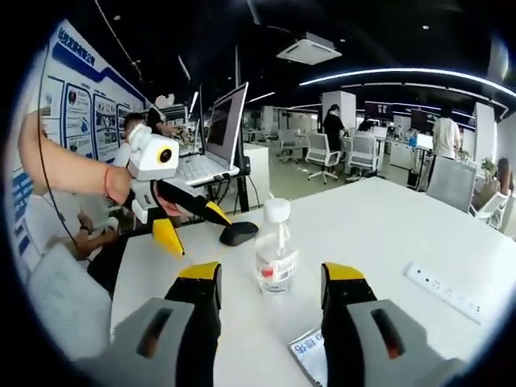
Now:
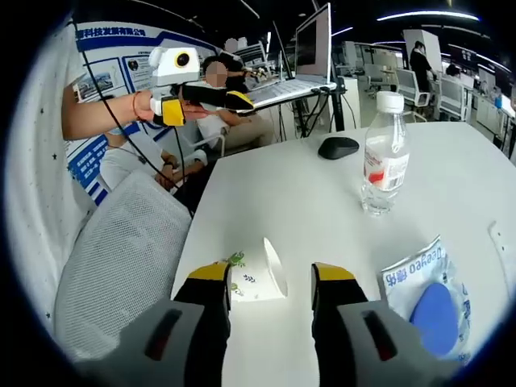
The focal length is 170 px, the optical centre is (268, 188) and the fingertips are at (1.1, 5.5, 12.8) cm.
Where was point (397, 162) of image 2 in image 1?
[284, 262]
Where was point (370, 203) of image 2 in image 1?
[268, 289]
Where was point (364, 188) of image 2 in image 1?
[259, 278]
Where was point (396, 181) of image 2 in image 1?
[287, 273]
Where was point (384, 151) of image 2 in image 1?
[270, 255]
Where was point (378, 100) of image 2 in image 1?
[267, 210]
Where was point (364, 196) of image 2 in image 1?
[262, 283]
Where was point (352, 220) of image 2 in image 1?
[253, 304]
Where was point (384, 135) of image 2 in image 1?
[271, 241]
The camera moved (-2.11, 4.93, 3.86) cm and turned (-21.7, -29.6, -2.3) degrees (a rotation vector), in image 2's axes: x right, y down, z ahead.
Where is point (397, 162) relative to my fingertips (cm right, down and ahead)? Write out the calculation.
Same point in image 1: (284, 262)
Lens distortion: too large to triangulate
Depth by eye ≈ 14.8 cm
Right of the camera ≈ 14.5 cm
Down from the camera ≈ -2.9 cm
From the fingertips = (right, down, depth) - fingertips = (14.5, -2.9, 14.8) - (1.1, 5.5, 12.8) = (13.4, -8.4, 2.0) cm
If I closed now, would that point be between the fingertips? no
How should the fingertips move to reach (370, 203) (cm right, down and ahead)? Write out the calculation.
Same point in image 1: (268, 289)
Lens distortion: too large to triangulate
Depth by eye ≈ 21.1 cm
Right of the camera ≈ 14.6 cm
Down from the camera ≈ 2.2 cm
From the fingertips = (right, down, depth) - fingertips = (14.6, 2.2, 21.1) - (1.1, 5.5, 12.8) = (13.5, -3.3, 8.3) cm
If I closed now, would that point be between the fingertips? no
